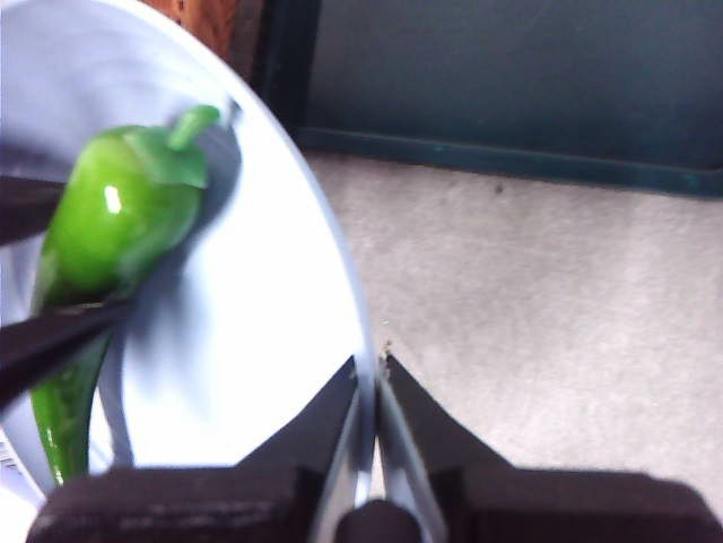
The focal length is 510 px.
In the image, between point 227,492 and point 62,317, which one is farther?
point 62,317

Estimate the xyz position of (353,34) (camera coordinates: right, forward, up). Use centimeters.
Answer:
(-1.0, 28.2, 13.0)

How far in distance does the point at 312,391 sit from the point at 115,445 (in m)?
0.097

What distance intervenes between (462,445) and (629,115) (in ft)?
0.618

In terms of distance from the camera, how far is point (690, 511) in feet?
0.175

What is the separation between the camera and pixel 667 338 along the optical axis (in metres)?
0.213

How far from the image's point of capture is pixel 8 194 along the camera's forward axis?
0.528 feet

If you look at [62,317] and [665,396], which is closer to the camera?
[62,317]

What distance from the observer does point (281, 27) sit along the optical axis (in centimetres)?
30.4

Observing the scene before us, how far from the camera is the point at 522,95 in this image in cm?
23.9

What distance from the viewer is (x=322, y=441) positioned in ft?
0.284

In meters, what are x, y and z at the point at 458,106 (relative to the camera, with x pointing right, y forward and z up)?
(0.043, 0.253, 0.081)

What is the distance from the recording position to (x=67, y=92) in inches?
6.42

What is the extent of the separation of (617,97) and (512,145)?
1.84 inches

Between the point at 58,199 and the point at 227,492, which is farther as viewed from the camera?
the point at 58,199

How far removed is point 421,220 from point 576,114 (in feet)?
0.283

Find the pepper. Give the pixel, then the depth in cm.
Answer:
(114,216), 14.2 cm

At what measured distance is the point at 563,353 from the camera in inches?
9.13
